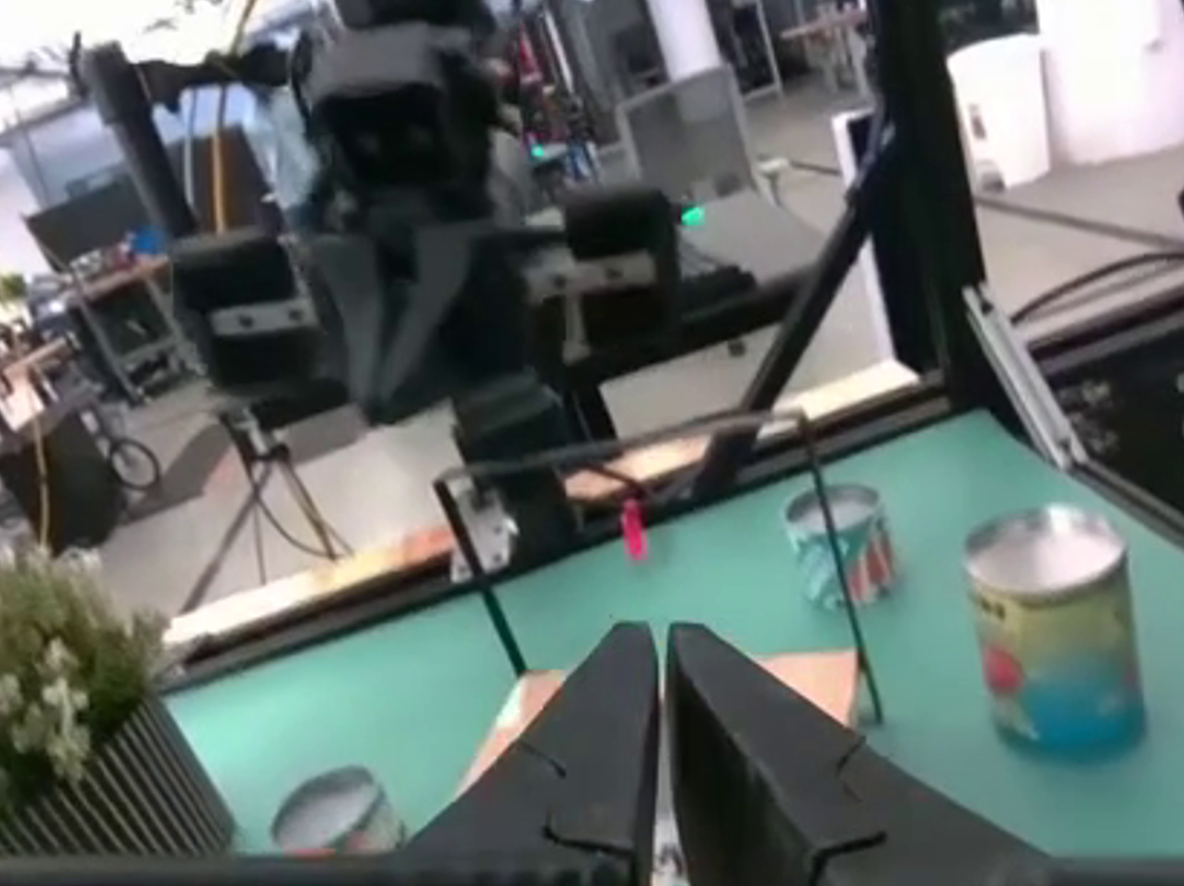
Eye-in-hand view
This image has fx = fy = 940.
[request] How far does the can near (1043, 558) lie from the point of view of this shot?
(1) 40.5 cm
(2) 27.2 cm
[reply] 1
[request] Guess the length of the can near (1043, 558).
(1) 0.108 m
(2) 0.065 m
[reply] 1
